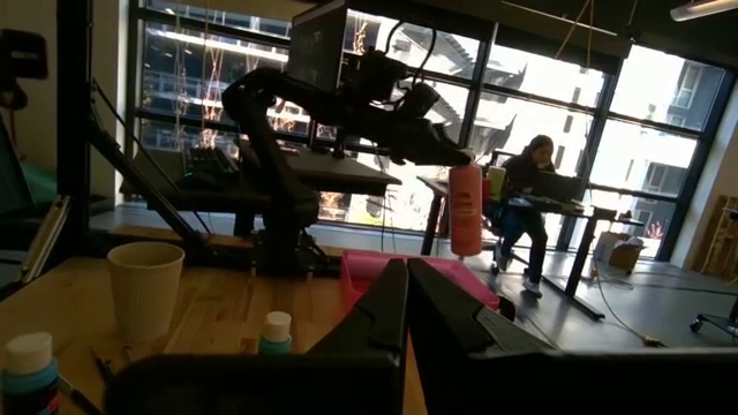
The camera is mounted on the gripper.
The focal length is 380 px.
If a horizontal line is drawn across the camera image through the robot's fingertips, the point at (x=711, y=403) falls below it.
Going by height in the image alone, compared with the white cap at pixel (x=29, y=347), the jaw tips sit higher.
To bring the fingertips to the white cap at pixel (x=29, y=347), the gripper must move 28.0 centimeters left, 14.7 centimeters down and 13.6 centimeters forward.
